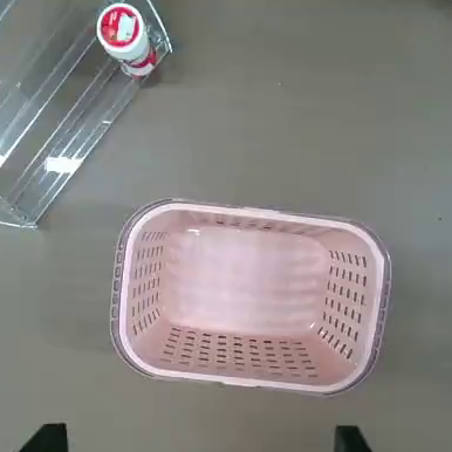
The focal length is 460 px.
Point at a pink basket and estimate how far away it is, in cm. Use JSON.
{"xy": [250, 296], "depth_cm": 66.7}
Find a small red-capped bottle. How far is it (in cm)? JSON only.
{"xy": [123, 32], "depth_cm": 51.0}
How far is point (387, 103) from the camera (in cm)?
64.1
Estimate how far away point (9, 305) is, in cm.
66.6
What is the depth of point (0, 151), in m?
0.632
